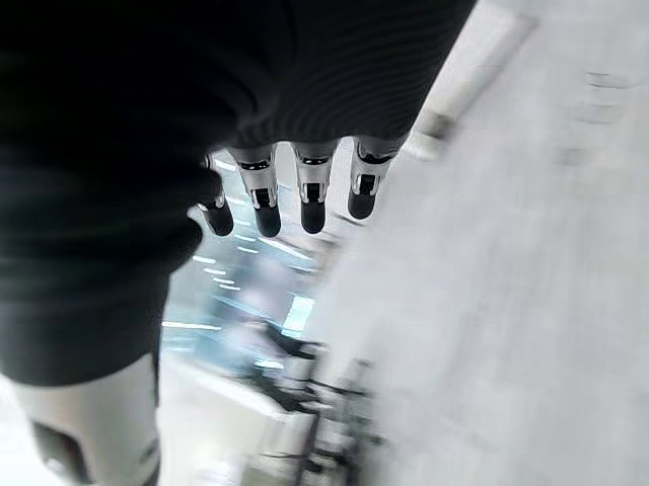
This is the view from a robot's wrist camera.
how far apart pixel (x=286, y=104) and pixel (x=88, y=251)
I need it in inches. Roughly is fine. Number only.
2

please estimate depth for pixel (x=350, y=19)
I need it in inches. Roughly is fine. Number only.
2

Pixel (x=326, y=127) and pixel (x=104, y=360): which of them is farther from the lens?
pixel (x=326, y=127)

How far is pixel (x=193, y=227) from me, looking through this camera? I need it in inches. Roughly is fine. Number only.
2

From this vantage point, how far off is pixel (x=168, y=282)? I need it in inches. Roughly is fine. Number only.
2

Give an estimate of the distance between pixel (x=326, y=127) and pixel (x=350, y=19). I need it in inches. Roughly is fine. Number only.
1

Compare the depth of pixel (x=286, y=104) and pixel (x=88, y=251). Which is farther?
pixel (x=286, y=104)

